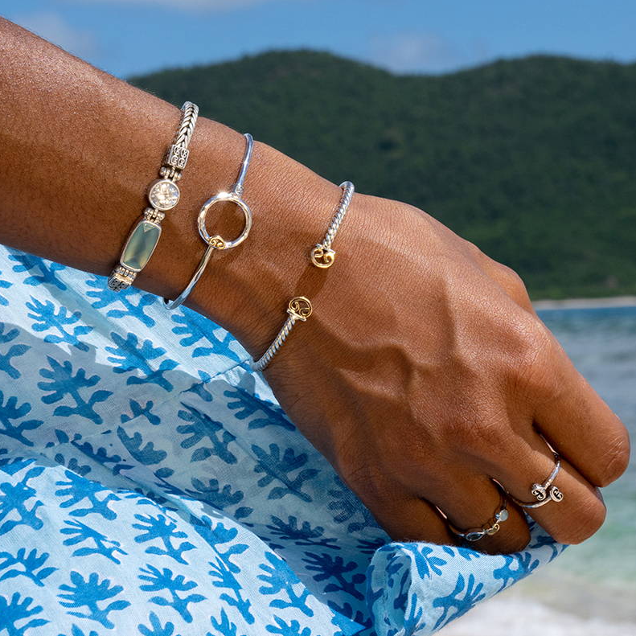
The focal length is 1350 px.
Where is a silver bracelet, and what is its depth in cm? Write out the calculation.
Position in the image: (320, 261)
Edges: (261, 370), (352, 182)
Span in the image = √((352 − 261)² + (370 − 182)²) = 209 px
Actual span ≈ 5.7 cm
Depth = focal length × actual span ÷ span in the image = 1350 × 5.7 ÷ 209 = 36.8 cm
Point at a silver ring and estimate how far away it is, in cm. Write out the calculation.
Position in the image: (482, 530)
Edges: (449, 530), (506, 519)
Span in the image = √((506 − 449)² + (530 − 519)²) = 58 px
Actual span ≈ 1.7 cm
Depth = focal length × actual span ÷ span in the image = 1350 × 1.7 ÷ 58 = 39.6 cm
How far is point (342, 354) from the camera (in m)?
0.372
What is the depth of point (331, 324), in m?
0.372
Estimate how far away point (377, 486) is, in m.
0.381
